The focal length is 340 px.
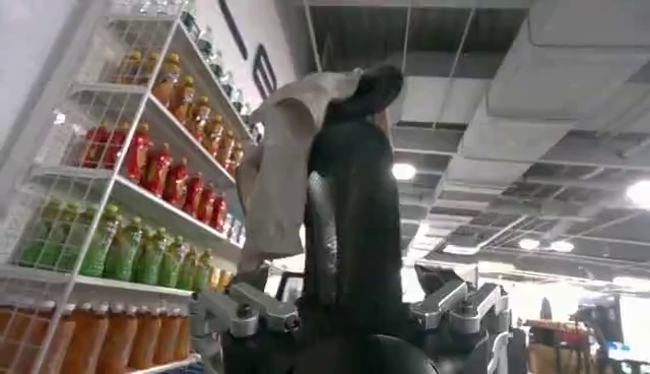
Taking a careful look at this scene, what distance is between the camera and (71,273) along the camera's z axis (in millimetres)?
609

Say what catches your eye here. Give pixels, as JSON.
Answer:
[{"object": "pale cloth", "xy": [279, 164]}]

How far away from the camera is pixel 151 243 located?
0.839m

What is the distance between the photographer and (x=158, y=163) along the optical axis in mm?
807

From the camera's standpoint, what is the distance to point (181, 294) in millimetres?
965
